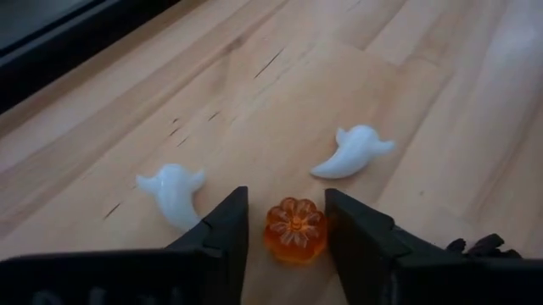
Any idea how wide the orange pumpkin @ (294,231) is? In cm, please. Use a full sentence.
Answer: In reality, the orange pumpkin @ (294,231) is 2.1 centimeters wide.
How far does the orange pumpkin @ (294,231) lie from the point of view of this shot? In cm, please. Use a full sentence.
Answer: The orange pumpkin @ (294,231) lies at roughly 9.3 centimeters from the camera.
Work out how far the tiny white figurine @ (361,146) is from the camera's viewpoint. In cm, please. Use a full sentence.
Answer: From where the picture was taken, the tiny white figurine @ (361,146) is about 10.9 centimeters away.
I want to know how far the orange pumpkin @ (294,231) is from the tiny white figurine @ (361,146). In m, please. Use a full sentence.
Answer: Taking depth into account, the orange pumpkin @ (294,231) and the tiny white figurine @ (361,146) are 0.043 meters apart.
